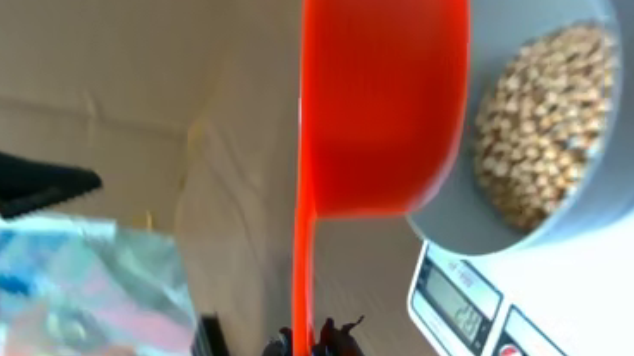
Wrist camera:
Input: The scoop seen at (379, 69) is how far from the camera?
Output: 3.9 in
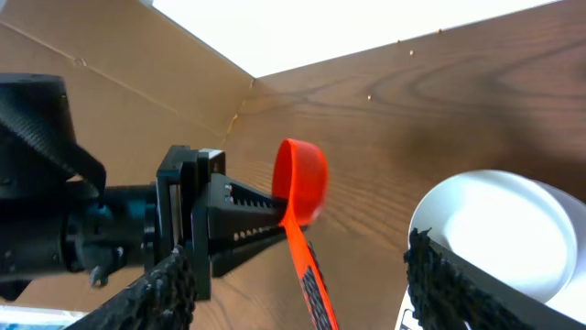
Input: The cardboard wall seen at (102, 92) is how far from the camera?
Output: 28.9 in
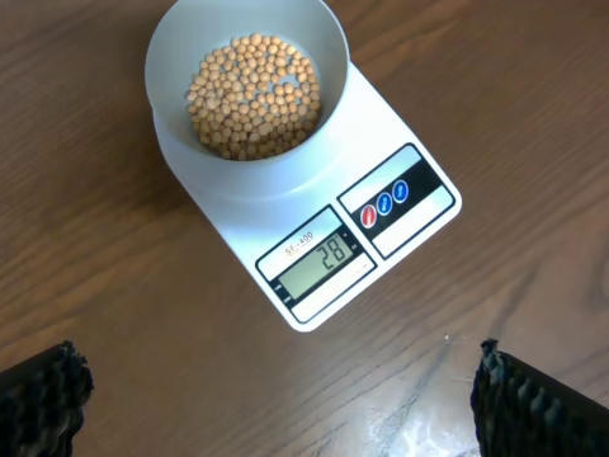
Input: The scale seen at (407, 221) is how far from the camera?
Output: 11.5 in
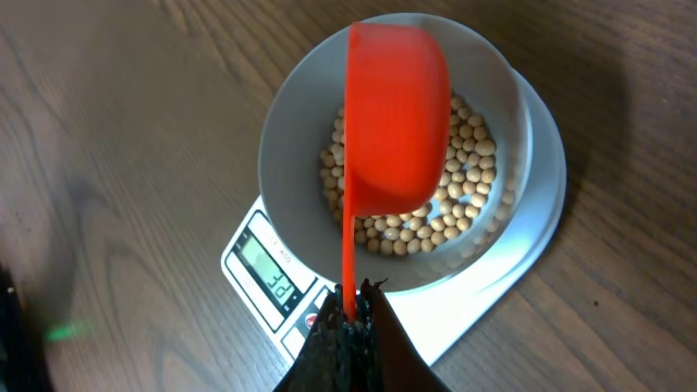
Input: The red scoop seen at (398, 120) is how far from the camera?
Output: 3.8 in
